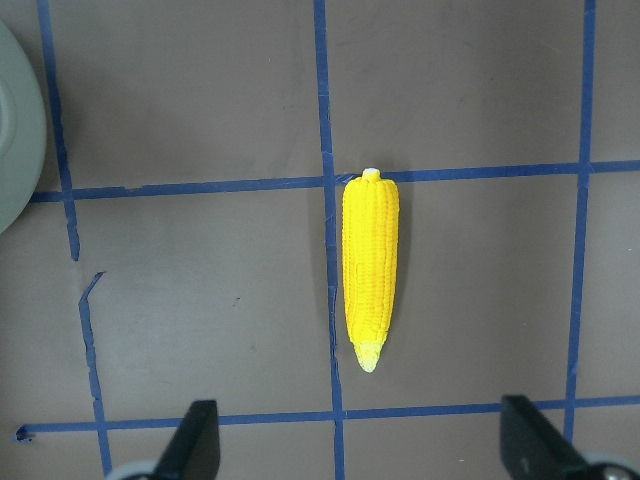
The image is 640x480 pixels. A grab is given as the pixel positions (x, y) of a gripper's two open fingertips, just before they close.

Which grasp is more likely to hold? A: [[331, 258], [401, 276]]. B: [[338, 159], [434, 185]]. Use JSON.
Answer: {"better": "A", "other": "slips"}

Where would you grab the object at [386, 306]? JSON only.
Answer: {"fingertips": [[332, 274], [403, 273]]}

